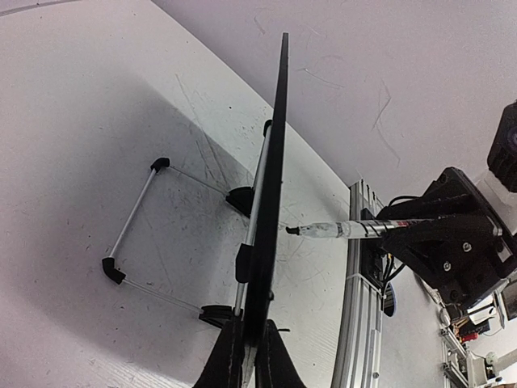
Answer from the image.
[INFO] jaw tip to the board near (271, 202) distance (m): 0.05
